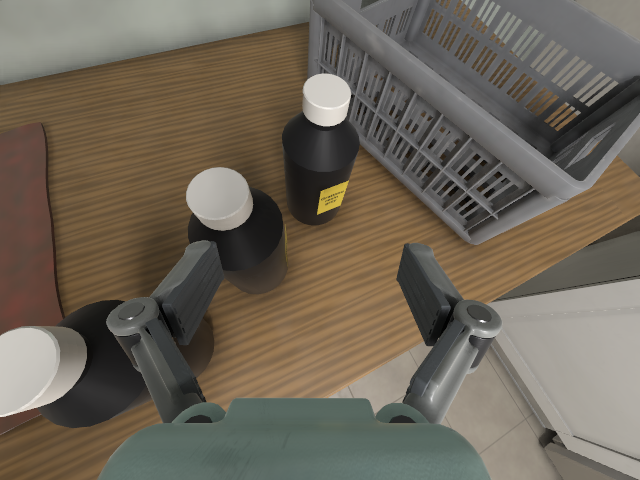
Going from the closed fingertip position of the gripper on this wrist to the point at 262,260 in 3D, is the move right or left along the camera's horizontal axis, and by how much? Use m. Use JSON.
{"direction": "left", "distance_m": 0.045}

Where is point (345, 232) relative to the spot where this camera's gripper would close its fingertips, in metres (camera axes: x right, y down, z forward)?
(0.044, -0.022, 0.250)

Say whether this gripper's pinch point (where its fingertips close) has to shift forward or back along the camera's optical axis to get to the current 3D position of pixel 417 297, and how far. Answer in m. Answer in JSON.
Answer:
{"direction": "back", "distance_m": 0.022}

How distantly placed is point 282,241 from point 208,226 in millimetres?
74

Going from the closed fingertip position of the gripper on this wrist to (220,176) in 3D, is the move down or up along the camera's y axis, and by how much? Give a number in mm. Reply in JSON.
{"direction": "up", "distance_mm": 56}

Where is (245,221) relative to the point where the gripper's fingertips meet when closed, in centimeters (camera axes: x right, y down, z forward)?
(-5.3, -2.5, 5.9)

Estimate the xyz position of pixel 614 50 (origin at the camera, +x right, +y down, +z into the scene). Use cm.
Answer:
(41.2, -26.5, 35.0)

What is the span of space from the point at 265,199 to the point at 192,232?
0.068m

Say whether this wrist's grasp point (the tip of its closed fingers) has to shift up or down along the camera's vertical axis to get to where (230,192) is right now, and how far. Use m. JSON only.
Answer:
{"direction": "up", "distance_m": 0.044}

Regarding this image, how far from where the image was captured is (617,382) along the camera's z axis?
71.9 centimetres

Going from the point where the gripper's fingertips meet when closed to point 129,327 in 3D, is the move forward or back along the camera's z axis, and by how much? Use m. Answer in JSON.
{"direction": "back", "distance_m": 0.054}

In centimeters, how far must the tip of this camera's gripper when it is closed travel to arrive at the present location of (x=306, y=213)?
21.6

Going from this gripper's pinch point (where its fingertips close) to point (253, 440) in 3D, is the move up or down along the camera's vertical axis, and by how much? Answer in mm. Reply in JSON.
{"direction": "down", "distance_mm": 26}

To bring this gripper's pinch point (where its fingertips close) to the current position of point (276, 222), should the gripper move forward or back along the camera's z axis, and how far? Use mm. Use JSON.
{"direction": "forward", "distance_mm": 87}

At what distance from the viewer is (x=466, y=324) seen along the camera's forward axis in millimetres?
86

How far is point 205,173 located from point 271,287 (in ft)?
0.605

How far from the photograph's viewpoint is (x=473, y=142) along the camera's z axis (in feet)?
0.953

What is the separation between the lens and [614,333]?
67.9 cm

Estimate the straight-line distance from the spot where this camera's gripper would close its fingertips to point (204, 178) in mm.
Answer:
101

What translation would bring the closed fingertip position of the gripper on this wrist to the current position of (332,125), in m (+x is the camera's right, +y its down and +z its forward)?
(0.016, -0.114, 0.090)
